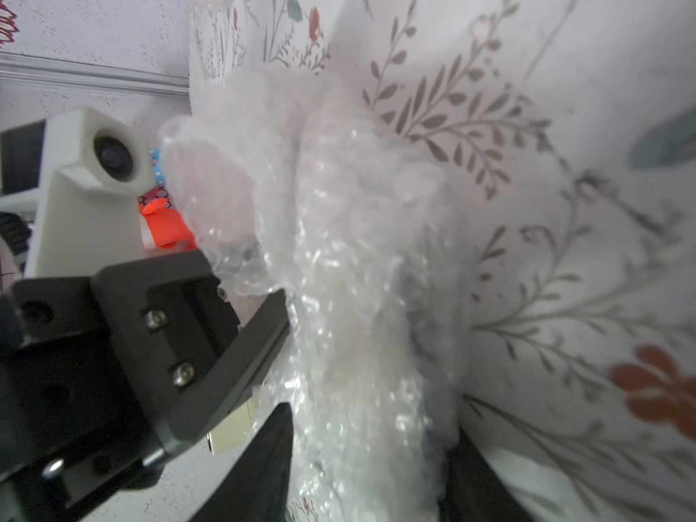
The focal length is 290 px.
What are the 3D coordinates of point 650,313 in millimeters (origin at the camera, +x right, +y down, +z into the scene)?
(51, 8, 47)

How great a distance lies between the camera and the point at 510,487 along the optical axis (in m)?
0.076

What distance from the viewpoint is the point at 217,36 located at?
0.323 meters

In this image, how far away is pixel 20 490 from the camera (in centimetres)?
7.2

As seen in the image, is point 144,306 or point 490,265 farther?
point 144,306

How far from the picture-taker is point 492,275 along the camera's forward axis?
7.2cm

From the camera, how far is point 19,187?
0.401 ft

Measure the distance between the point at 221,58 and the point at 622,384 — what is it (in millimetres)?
401

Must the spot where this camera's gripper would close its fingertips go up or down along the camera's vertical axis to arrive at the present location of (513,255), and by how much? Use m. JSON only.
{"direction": "up", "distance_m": 0.050}

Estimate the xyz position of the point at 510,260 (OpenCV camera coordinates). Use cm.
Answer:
(3.8, 0.0, 6.7)

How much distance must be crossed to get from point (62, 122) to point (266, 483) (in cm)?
14.4

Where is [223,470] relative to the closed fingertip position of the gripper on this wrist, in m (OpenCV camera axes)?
(-0.278, 0.383, 0.570)

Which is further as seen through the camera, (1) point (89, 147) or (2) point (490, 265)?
(1) point (89, 147)

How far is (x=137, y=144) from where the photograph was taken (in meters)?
0.141

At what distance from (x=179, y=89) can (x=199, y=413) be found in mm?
781

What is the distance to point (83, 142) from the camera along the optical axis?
4.64 inches

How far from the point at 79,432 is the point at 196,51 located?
22.59 inches

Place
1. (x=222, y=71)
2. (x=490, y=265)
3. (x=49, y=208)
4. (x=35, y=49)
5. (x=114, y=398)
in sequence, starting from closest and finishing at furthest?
(x=490, y=265) → (x=114, y=398) → (x=49, y=208) → (x=222, y=71) → (x=35, y=49)

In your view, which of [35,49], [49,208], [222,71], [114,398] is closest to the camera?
[114,398]

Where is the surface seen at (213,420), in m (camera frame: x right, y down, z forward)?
(-0.044, 0.049, 0.100)

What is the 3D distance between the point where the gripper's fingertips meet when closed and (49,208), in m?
0.135

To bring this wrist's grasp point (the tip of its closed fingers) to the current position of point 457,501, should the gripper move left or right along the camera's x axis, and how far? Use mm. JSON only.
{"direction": "right", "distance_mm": 22}

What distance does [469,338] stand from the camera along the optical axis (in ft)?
0.260

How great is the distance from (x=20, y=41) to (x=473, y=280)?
839 millimetres

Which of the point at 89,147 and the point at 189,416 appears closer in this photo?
the point at 189,416

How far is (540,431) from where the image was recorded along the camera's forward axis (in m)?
0.067

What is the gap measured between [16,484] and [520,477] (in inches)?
4.77
